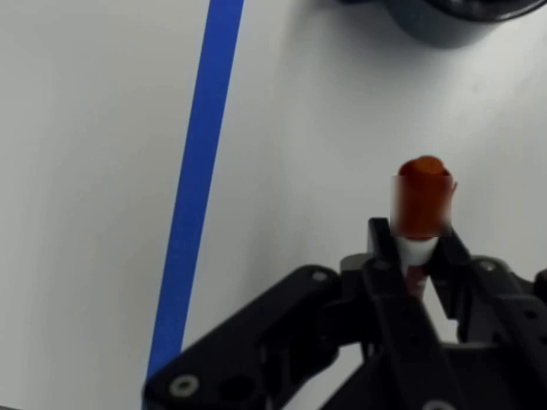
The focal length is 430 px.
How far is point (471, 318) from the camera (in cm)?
11.8
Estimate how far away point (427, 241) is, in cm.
14.5
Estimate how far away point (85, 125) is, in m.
0.318
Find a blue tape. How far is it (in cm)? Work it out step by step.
Location: (172, 331)
Endpoints: (179, 178), (209, 183)
Size in pixels = √((209 - 179)² + (183 - 178)²) = 30 px
Physical size ≈ 2.3 cm
Distance from the camera = focal length · physical size / size in pixels = 430 · 2.3 / 30 = 33.0 cm
